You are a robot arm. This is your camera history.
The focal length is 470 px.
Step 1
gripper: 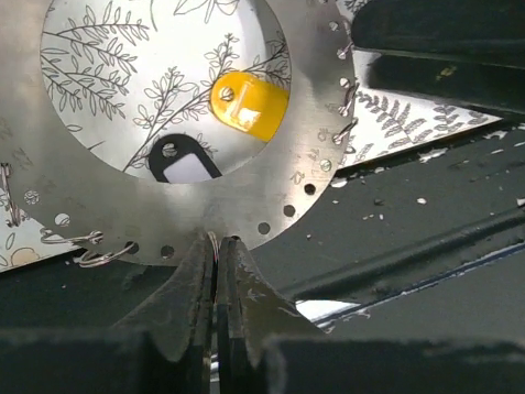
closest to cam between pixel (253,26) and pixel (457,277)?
Pixel (253,26).
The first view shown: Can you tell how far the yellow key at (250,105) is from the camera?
~19.0 centimetres.
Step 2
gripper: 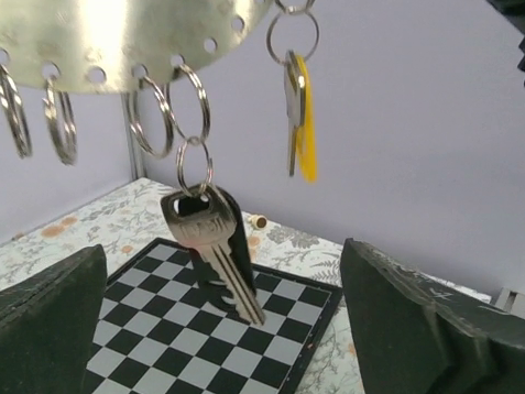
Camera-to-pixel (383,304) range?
~10.4 centimetres.
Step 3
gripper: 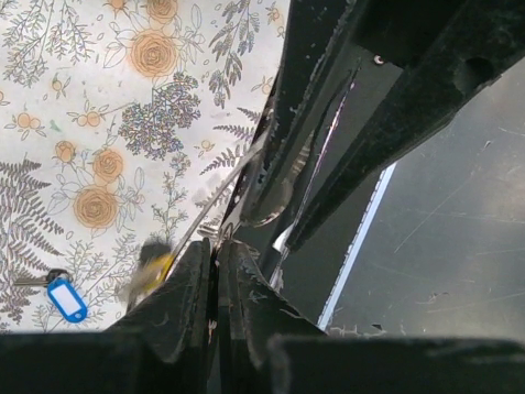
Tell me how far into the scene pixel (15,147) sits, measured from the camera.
~40.6 centimetres.
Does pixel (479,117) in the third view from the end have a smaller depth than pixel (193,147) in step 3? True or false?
True.
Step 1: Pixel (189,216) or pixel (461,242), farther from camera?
Pixel (461,242).
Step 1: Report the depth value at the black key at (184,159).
~18.8 centimetres.
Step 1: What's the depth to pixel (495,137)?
~23.2 centimetres.
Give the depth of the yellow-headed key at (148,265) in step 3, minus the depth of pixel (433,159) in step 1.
21.7 centimetres.
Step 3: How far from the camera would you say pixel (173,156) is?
~42.5 centimetres.
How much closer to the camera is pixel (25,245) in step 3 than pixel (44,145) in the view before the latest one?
42.5 centimetres.
